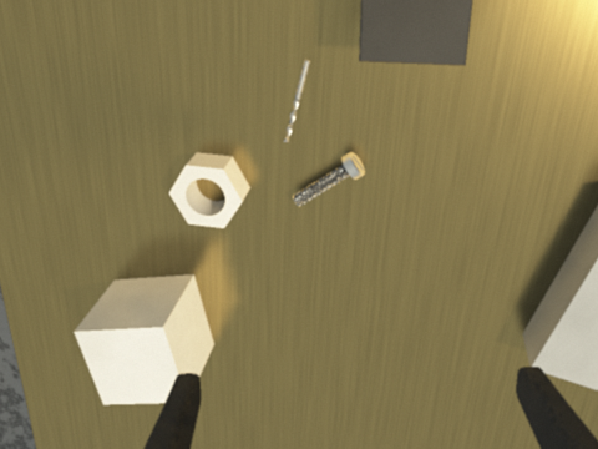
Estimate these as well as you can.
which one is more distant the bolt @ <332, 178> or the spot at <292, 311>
the spot at <292, 311>
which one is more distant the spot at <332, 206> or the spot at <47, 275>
the spot at <47, 275>
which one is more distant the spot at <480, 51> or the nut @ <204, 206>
the nut @ <204, 206>
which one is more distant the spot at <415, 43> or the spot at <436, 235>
the spot at <436, 235>
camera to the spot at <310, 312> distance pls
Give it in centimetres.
roughly 42.3 cm
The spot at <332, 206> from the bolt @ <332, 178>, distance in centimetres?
roughly 2.6 cm
